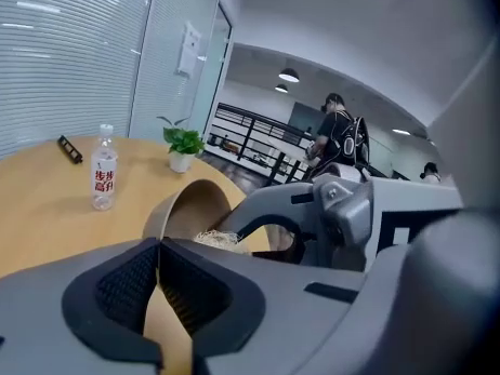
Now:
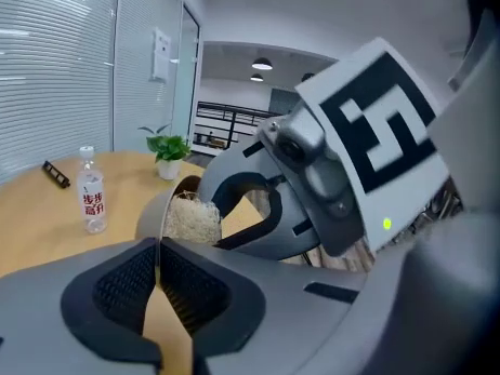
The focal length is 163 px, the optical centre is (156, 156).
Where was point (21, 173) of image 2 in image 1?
[35, 143]
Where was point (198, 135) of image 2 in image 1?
[213, 136]
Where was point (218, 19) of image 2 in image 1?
[250, 23]
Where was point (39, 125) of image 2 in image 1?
[60, 101]
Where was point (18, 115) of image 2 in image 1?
[42, 87]
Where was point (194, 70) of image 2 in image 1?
[219, 70]
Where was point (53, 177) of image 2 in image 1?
[67, 152]
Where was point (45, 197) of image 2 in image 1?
[57, 169]
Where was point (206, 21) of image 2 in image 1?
[238, 22]
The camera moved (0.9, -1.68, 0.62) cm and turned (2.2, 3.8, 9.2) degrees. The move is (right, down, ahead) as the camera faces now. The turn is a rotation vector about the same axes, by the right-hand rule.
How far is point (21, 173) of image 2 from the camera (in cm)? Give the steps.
Same point in image 1: (35, 143)
Lens distortion: too large to triangulate
Depth ≈ 64.0 cm
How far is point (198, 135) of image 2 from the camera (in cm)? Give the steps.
Same point in image 1: (213, 136)
Lens distortion: small
With the camera's turn undone = (213, 136) rotated by (-2.2, -3.8, -9.2) degrees = (198, 135)
Disparity in x = 198 - 198 = 0 px, too small to triangulate
Depth ≈ 368.9 cm
